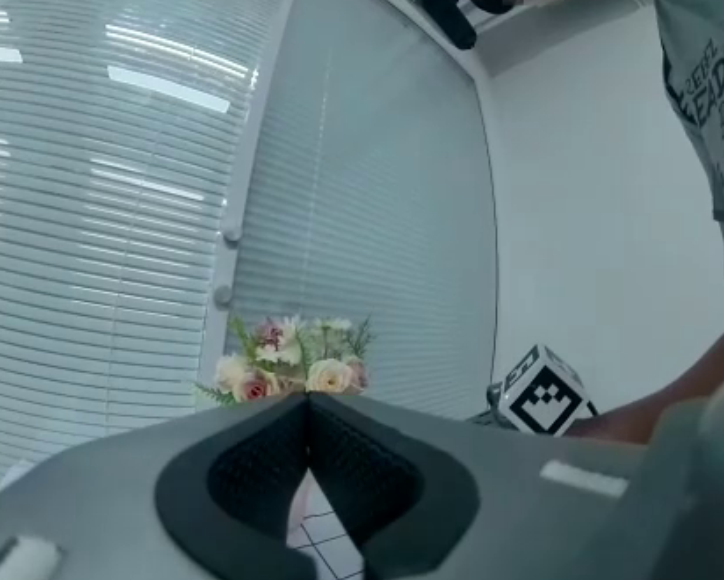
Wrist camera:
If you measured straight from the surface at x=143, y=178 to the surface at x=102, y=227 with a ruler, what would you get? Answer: 10.9 cm
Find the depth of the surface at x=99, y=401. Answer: 28.6 cm
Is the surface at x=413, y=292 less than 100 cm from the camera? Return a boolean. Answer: true
